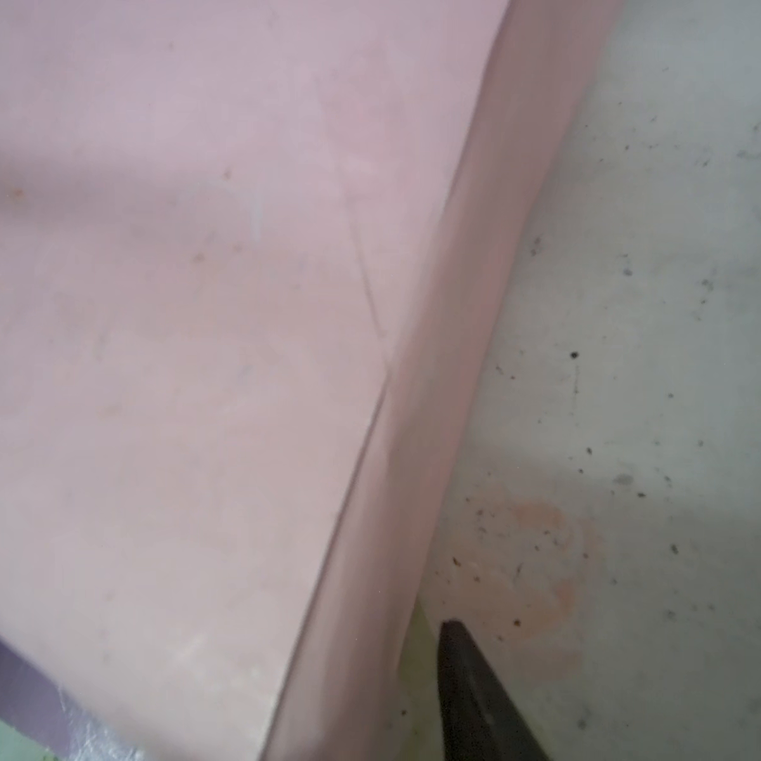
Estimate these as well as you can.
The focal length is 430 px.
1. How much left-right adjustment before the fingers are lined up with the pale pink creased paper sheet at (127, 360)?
4 centimeters left.
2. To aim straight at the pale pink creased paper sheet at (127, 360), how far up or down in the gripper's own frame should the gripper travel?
6 centimeters up.
